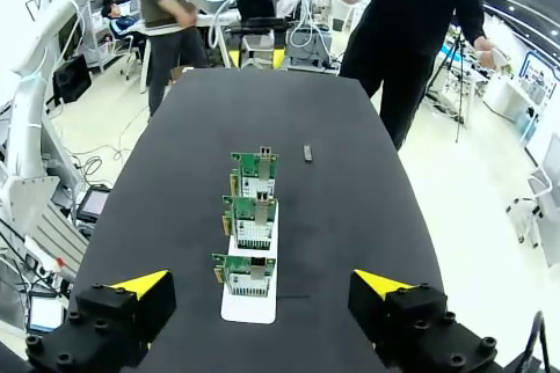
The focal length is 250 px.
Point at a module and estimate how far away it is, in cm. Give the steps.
Location: (246, 275)
Endpoints: (214, 273), (270, 278)
Span in pixels = √((270 − 214)² + (278 − 273)²) = 56 px
Physical span ≈ 6.6 cm
Depth = focal length × physical span ÷ span in pixels = 250 × 6.6 ÷ 56 = 29.5 cm
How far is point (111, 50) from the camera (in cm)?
257.5
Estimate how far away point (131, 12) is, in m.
2.824
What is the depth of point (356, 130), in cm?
61.7
